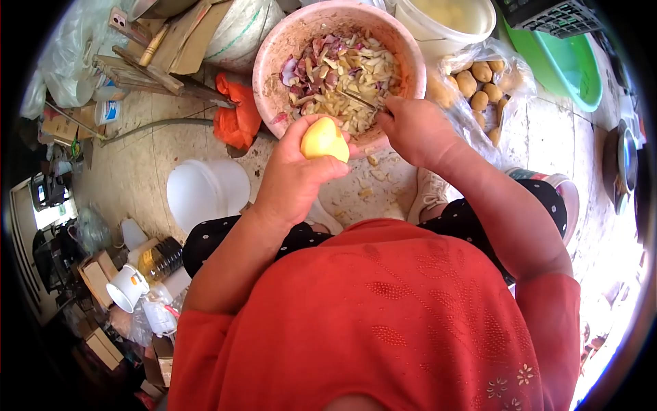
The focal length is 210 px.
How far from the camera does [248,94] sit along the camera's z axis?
1.840 ft

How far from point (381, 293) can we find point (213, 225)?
0.296 metres

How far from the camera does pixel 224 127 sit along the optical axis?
618 millimetres

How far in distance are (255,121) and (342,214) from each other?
1.308ft

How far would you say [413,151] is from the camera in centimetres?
22.3

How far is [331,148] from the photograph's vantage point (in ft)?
0.707

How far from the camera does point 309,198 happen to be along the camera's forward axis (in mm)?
205

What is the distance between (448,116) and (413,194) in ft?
0.864

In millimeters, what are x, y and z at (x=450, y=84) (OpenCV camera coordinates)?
(305, -288, 419)

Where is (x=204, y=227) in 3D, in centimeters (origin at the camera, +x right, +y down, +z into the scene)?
(-21.4, 5.2, 31.0)

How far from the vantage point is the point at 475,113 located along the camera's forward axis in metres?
0.463

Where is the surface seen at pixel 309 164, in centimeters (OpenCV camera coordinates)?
(-2.1, -3.1, 19.8)

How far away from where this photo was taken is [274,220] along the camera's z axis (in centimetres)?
20.5

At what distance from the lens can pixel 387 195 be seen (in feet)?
2.093

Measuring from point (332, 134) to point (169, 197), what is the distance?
600mm

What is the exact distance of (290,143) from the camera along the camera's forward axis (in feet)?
0.690

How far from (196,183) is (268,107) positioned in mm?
281
